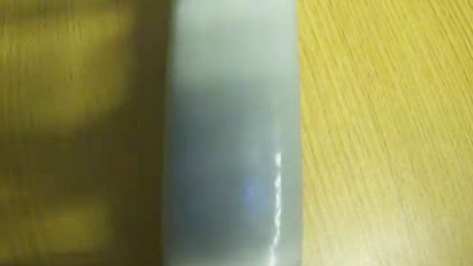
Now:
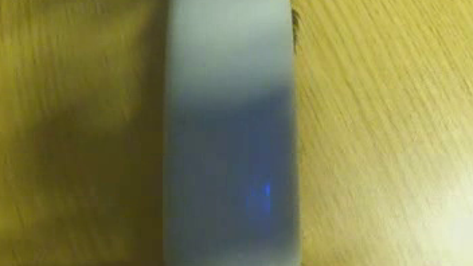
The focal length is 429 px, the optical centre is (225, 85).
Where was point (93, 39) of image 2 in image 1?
[59, 53]
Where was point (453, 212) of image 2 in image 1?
[354, 248]
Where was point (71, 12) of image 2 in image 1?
[43, 24]
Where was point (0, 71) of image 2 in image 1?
out of view
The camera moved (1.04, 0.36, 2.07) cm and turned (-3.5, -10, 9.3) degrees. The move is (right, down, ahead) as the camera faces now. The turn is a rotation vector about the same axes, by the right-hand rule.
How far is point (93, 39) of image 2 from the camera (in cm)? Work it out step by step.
Match in image 1: (59, 53)
Lens distortion: too large to triangulate
Depth by eye: about 17.6 cm
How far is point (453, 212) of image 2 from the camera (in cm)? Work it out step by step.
Match in image 1: (354, 248)
Lens distortion: too large to triangulate
Depth by eye: about 13.9 cm
